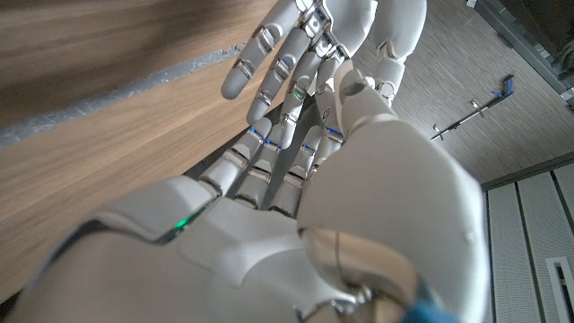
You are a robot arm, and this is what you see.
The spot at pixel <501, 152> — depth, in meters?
The depth is 1.51 m.
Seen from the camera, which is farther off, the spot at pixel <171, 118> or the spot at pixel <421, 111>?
The spot at pixel <421, 111> is farther.
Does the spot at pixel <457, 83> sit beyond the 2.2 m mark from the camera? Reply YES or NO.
NO
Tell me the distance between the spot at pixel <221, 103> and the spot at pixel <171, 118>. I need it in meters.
I get 0.11 m.
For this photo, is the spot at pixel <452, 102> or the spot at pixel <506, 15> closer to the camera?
That's the spot at pixel <506, 15>.
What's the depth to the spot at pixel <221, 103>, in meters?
The spot at pixel <221, 103> sits about 0.39 m away.
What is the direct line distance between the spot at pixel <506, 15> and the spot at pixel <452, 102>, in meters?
Roughly 0.49 m in a straight line.
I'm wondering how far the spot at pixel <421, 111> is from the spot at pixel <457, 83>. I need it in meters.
Best guess: 0.28 m.
